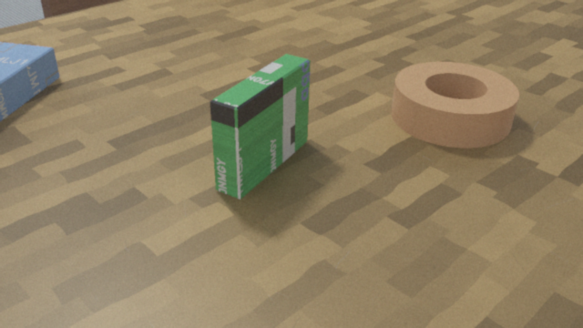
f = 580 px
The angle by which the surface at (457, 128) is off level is 90 degrees.
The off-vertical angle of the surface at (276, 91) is 0 degrees.
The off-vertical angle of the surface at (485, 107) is 90 degrees.
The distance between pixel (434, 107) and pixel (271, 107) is 9 cm.
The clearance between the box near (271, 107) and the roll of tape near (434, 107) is 5 cm.
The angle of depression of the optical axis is 33 degrees.
